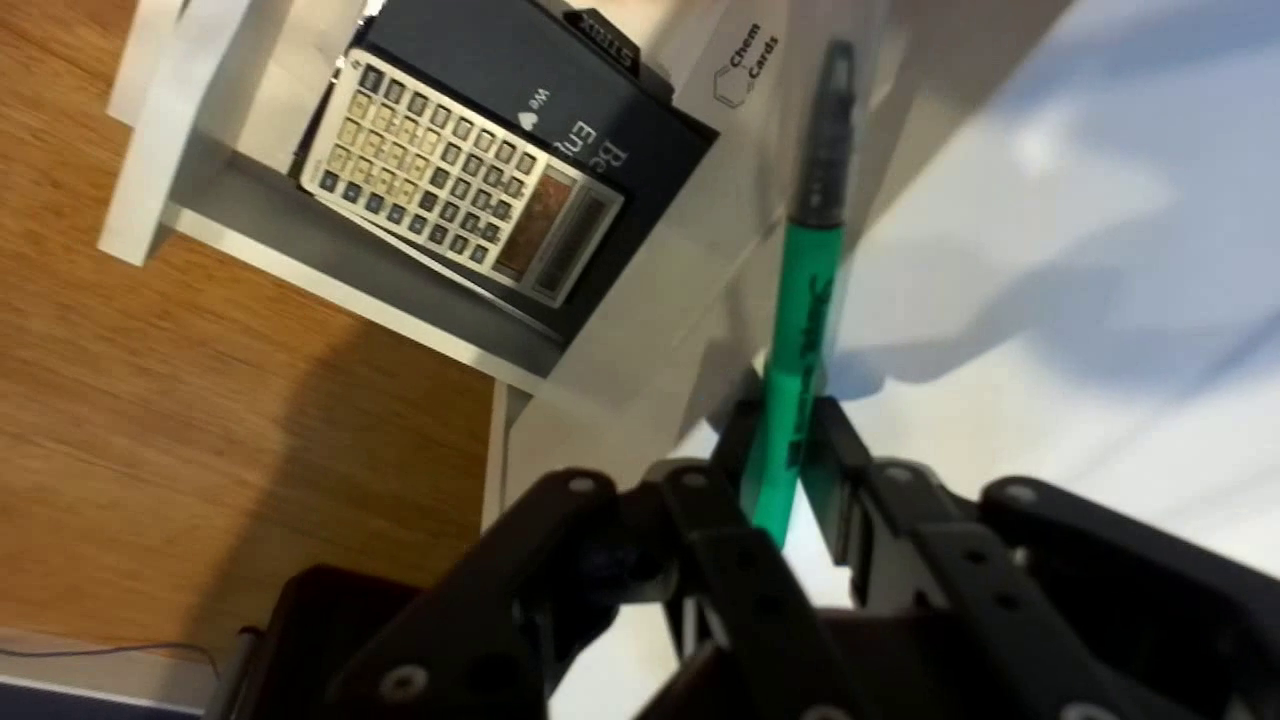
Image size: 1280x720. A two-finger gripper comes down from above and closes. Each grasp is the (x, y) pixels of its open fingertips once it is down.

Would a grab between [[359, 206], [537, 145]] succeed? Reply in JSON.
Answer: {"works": false, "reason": "too_narrow"}

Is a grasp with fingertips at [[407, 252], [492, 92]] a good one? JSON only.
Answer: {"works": true}

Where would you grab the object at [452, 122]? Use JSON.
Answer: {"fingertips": [[431, 263], [513, 103]]}

